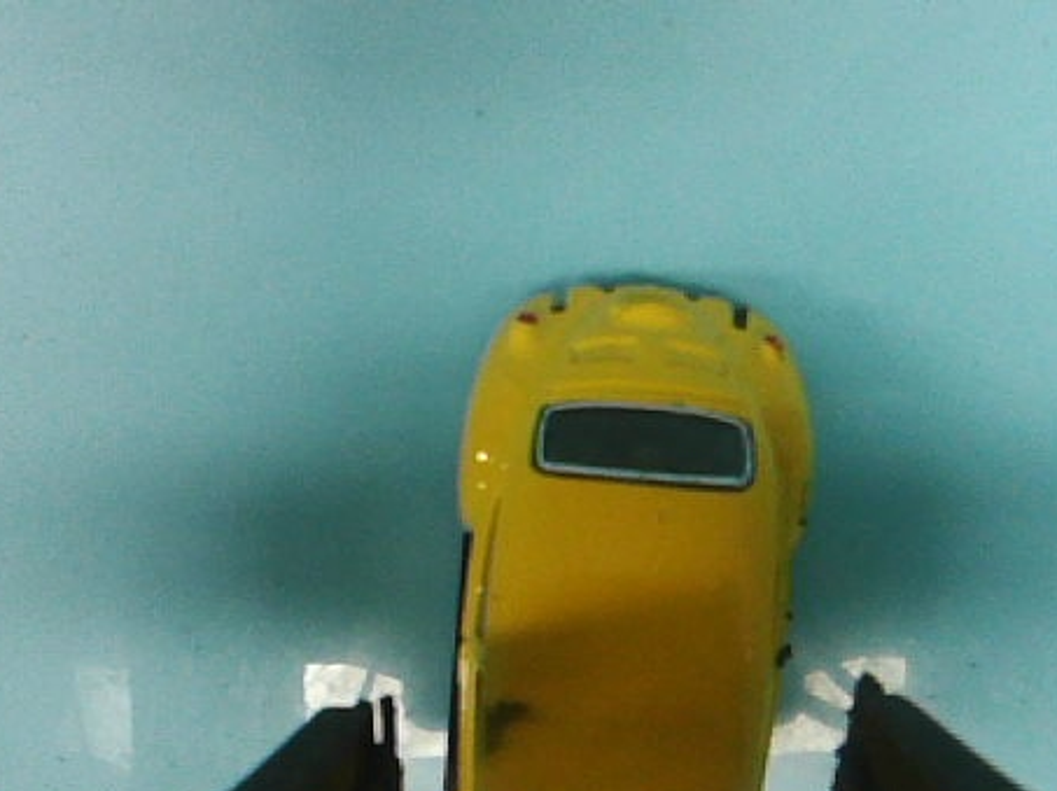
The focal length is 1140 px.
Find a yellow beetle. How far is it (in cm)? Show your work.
Position in the image: (635, 449)
Edges: (459, 650), (778, 677)
Span in the image = sqrt((778 - 459)^2 + (677 - 650)^2) = 320 px
Actual span ≈ 3.9 cm
Distance = focal length * actual span / span in the image = 1140 * 3.9 / 320 = 13.9 cm
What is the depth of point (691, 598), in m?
0.136
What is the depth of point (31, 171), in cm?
16.9
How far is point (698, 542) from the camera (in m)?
0.136
